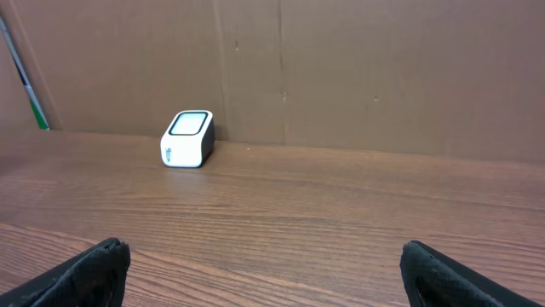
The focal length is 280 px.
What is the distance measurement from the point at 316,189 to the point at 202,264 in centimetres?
22.8

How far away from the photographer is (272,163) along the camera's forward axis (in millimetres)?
576

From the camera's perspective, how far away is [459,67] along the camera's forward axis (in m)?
0.496

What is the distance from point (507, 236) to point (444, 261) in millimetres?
385

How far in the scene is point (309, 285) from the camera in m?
0.302

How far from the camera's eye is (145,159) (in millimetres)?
634

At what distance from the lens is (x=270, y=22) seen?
561mm

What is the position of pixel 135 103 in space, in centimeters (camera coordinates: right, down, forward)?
(-37.0, -13.4, 76.0)

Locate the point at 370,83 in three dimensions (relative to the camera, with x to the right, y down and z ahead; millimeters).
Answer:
(201, -139, 553)

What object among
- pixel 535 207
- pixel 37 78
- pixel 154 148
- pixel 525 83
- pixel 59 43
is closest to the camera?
pixel 535 207

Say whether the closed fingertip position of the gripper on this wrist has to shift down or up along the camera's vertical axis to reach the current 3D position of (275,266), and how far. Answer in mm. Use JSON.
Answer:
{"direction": "down", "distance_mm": 101}

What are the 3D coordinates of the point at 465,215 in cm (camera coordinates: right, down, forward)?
(28.1, 9.0, 39.3)

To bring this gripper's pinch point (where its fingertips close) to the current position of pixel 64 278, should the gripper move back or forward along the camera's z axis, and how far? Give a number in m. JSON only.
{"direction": "back", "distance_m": 0.028}

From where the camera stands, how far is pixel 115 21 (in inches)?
26.51

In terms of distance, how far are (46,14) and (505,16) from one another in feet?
3.405

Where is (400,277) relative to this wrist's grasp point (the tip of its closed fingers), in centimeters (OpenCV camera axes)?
(14.5, 10.4, 20.9)

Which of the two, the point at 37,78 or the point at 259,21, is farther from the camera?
the point at 37,78

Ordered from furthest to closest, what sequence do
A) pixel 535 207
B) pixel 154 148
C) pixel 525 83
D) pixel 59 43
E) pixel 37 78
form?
pixel 37 78 → pixel 59 43 → pixel 154 148 → pixel 525 83 → pixel 535 207

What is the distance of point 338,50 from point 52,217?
584 millimetres

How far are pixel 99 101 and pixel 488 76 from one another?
94.7 cm

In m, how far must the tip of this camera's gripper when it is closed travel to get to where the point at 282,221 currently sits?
0.317

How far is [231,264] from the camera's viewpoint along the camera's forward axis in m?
0.335

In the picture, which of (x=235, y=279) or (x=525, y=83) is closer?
(x=235, y=279)

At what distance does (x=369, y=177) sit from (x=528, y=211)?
0.224m

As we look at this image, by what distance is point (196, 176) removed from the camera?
0.542 meters

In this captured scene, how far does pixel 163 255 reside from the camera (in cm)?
35.4
